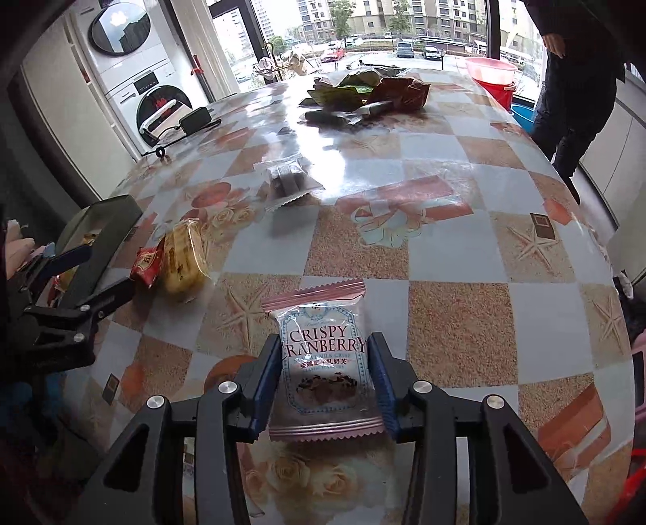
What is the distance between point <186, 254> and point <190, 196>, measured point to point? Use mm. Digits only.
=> 120
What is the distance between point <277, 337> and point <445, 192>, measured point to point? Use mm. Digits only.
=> 164
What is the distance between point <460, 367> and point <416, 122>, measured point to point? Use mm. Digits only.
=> 274
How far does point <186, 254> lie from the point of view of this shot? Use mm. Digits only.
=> 175
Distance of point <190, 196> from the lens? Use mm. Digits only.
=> 252
